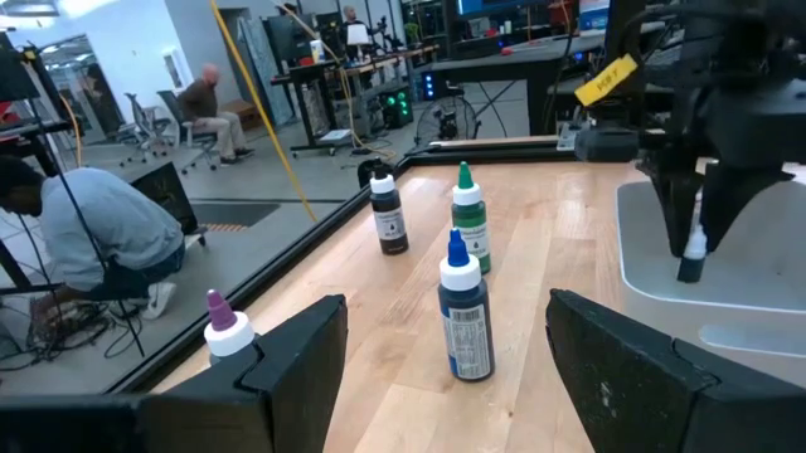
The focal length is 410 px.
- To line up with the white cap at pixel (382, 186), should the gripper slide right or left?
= left
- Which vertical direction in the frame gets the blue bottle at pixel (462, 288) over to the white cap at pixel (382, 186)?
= up
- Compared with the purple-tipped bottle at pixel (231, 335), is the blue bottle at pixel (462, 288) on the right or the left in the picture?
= right
